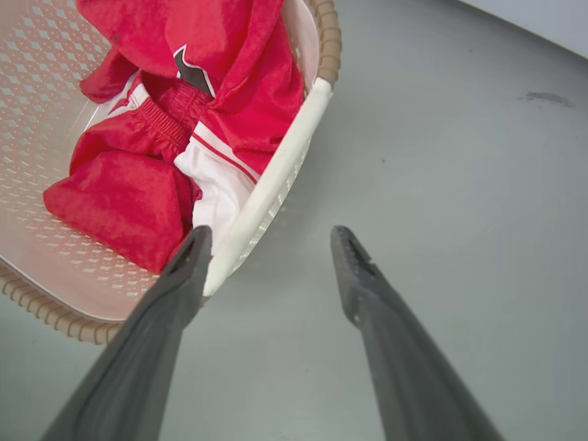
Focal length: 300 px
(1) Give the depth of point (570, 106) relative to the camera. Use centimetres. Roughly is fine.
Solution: 33 centimetres.
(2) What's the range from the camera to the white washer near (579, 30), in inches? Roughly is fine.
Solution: 10 inches.
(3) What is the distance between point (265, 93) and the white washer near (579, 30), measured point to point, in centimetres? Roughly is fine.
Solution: 27 centimetres.
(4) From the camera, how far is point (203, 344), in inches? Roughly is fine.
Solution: 12 inches.
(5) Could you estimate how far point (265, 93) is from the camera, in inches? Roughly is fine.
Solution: 9 inches.
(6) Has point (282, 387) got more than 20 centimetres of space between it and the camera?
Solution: Yes.
